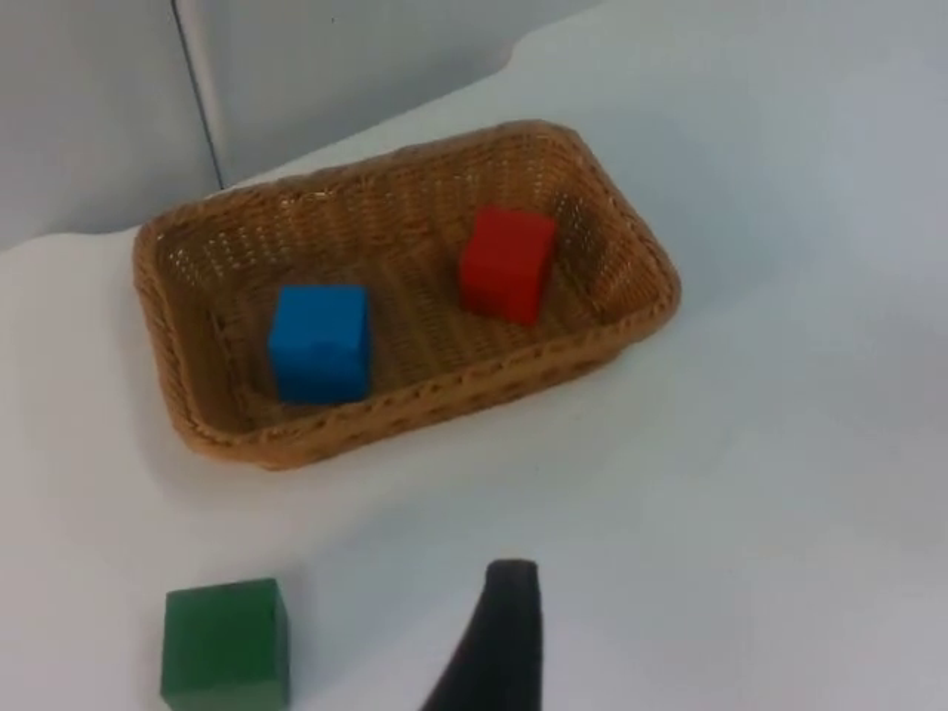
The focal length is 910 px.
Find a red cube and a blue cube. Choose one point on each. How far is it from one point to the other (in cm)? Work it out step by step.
Red cube: at (508, 265), depth ≈ 53.8 cm
Blue cube: at (319, 342), depth ≈ 49.8 cm
Offset across the image ≈ 11.5 cm
Depth offset = 53.8 - 49.8 = 4.0 cm
Straight-line distance = √(offset across the image² + depth offset²) = √(11.5² + 4.0²) = 12.2 cm
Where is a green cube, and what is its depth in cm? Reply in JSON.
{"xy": [225, 643], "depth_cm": 40.7}
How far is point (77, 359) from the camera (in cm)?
56.8
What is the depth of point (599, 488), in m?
0.52
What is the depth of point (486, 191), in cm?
62.3
